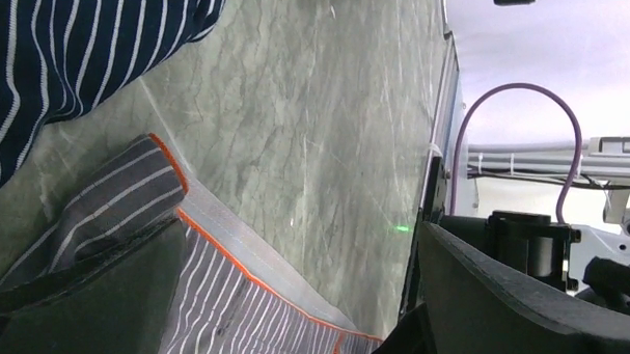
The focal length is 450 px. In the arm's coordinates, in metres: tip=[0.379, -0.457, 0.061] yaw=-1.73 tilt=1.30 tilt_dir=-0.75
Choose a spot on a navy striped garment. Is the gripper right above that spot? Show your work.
Navy striped garment: at (31, 14)
Where the gripper would land: (197, 225)
Error right in the image ≈ -0.074 m
Error up in the image ≈ 0.051 m
Image right, in the arm's axes = (cos(yaw), sin(yaw)) = (cos(-1.73), sin(-1.73)) = (-0.159, -0.987)
Image up, in the arm's axes = (-sin(yaw), cos(yaw)) = (0.987, -0.159)
Move = error right · image right + error up · image up = -0.074 · (-0.159, -0.987) + 0.051 · (0.987, -0.159) = (0.062, 0.065) m
Target = tip + move = (0.379, -0.457) + (0.062, 0.065) = (0.441, -0.392) m
Distance to move = √(0.062² + 0.065²) = 0.090 m
Lined up (within 0.02 m)? 0.090 ≥ 0.02, so no
